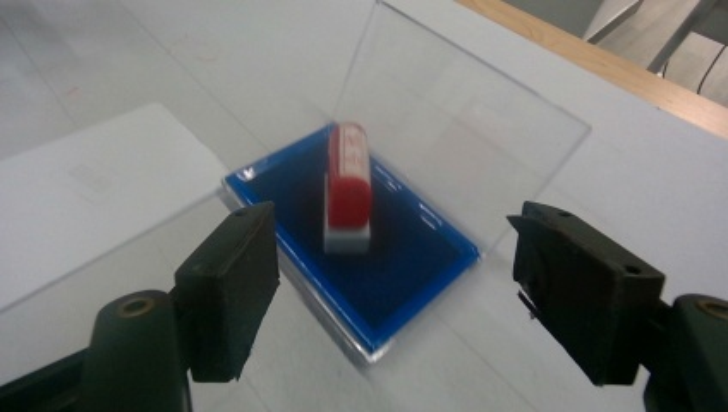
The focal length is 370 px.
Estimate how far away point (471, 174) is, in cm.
26.1
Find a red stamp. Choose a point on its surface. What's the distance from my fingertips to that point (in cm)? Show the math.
Where the fingertips would meet: pixel (392, 227), depth ≈ 11.2 cm
Red stamp: pixel (347, 184), depth ≈ 16.4 cm
Forward = object depth - fingertip depth = 16.4 - 11.2 = 5.2 cm
Right of the fingertips ≈ -1.6 cm
Down from the fingertips ≈ -1.6 cm
Total distance = sqrt(forward^2 + right^2 + down^2) = sqrt(5.2^2 + (-1.6)^2 + (-1.6)^2) = 5.7 cm
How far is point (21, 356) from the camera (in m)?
0.170
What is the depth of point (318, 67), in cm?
32.7
